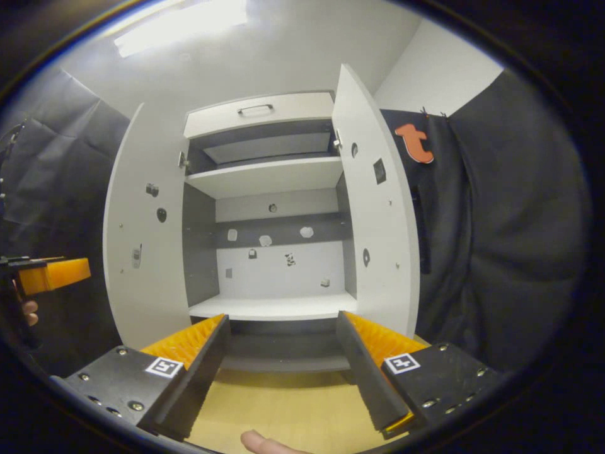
> What's farther from the viewpoint: the shoe cabinet at pixel (267, 253) or pixel (135, 150)? Use a full sentence.
Depth comparison of the shoe cabinet at pixel (267, 253) and pixel (135, 150): the farther is the shoe cabinet at pixel (267, 253).
> In terms of distance from the camera, does pixel (254, 224) exceed pixel (412, 256)? Write 1 for yes and 0 for no.
1
> Distance to pixel (346, 210) exceeds distance to pixel (161, 315) by how much? Use a full sentence.
Depth-wise, pixel (346, 210) exceeds pixel (161, 315) by 9.5 inches.
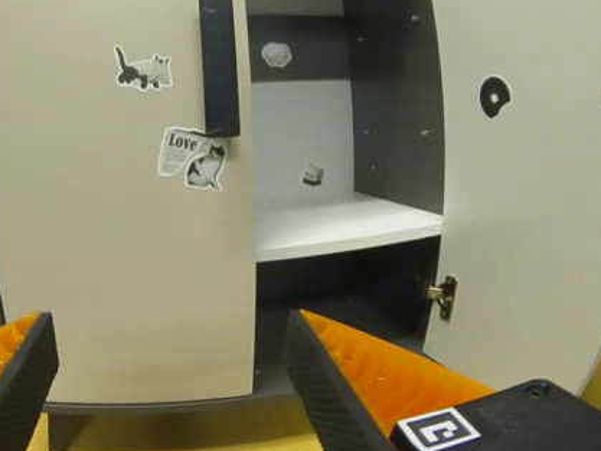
> What's farther from the viewpoint: the dark vertical handle at pixel (221, 61) or pixel (108, 274)? Use a full sentence.
Depth comparison of the dark vertical handle at pixel (221, 61) and pixel (108, 274): the farther is pixel (108, 274).
> In terms of distance from the camera, does pixel (417, 186) exceed pixel (327, 179)? Write 1 for yes and 0 for no.
0
> Distance to pixel (350, 107) exceeds distance to pixel (427, 278) by how much? Use a full sentence.
Depth-wise, pixel (350, 107) exceeds pixel (427, 278) by 6.8 inches.
